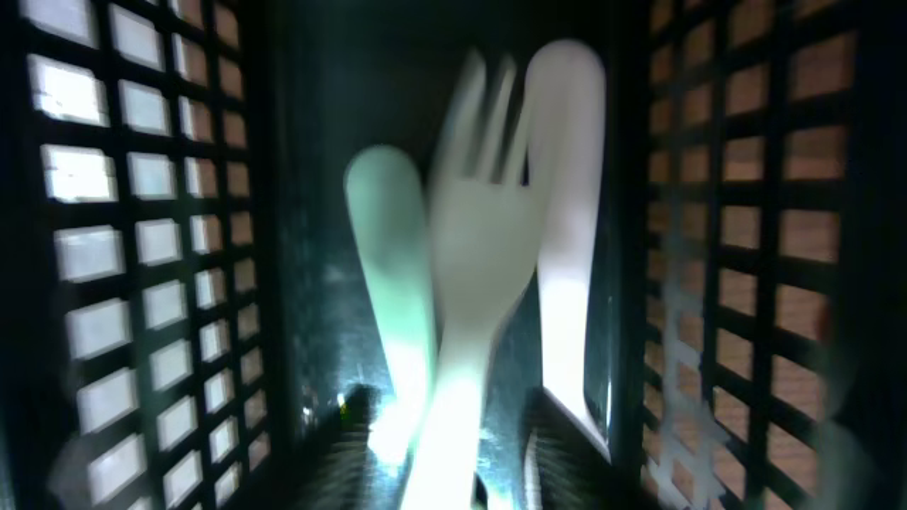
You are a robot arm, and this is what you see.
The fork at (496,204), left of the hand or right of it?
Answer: right
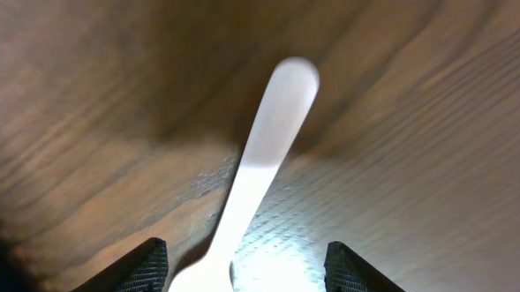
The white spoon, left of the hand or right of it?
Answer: left
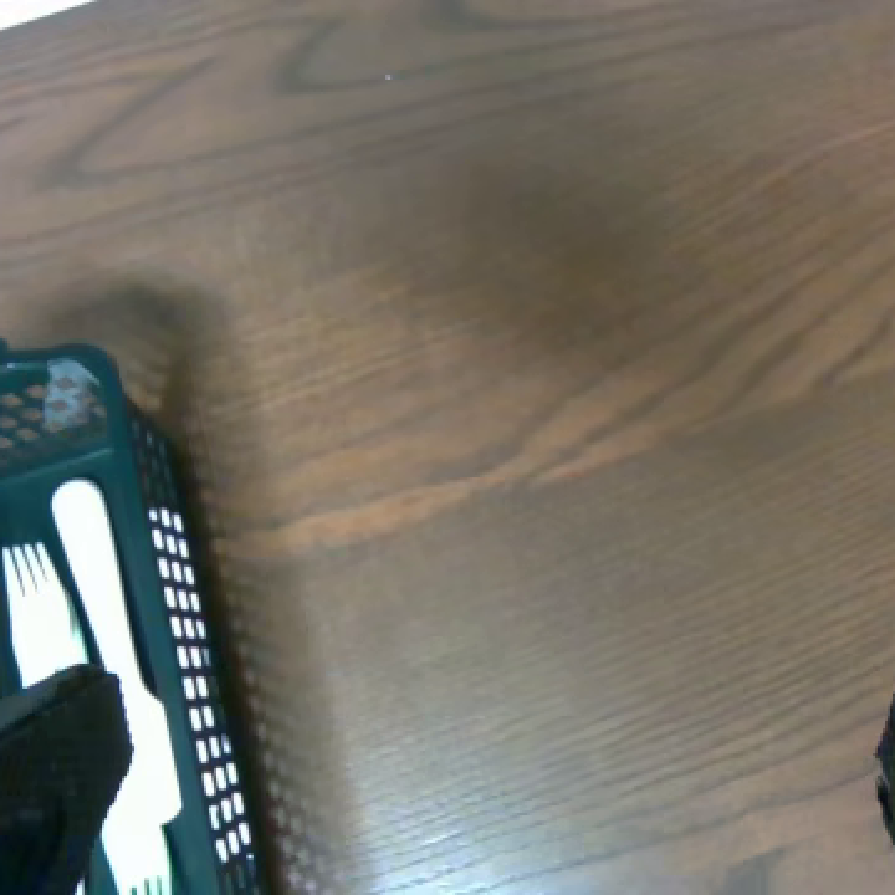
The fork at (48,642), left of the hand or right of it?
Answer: left
